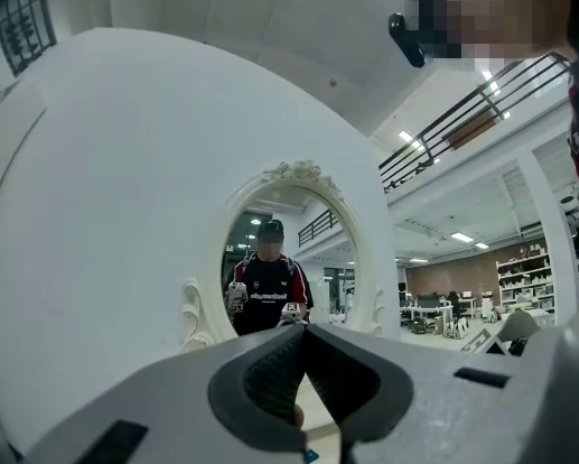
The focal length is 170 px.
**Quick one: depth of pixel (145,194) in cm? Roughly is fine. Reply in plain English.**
As far as I can tell, pixel (145,194) is 38 cm from the camera.

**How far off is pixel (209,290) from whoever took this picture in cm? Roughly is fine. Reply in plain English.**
Pixel (209,290) is at a depth of 38 cm.

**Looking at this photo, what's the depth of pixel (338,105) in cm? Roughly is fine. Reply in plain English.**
In this image, the depth of pixel (338,105) is roughly 368 cm.

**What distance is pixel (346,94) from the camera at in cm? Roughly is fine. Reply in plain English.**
Pixel (346,94) appears at a camera distance of 336 cm.

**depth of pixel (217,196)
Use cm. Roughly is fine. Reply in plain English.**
The estimated depth of pixel (217,196) from the camera is 45 cm.

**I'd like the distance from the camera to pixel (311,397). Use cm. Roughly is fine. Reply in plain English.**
Measured from the camera, pixel (311,397) is 35 cm away.

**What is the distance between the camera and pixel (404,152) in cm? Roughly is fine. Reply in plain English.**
Seen from the camera, pixel (404,152) lies at a depth of 280 cm.

